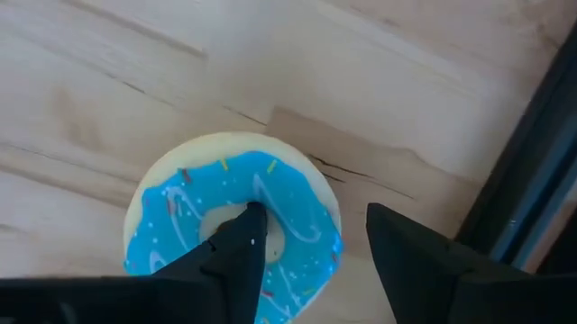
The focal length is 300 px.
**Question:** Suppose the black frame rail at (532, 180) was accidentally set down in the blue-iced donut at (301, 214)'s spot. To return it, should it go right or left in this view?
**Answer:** right

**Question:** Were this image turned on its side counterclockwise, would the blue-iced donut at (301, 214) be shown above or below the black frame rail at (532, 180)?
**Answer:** below

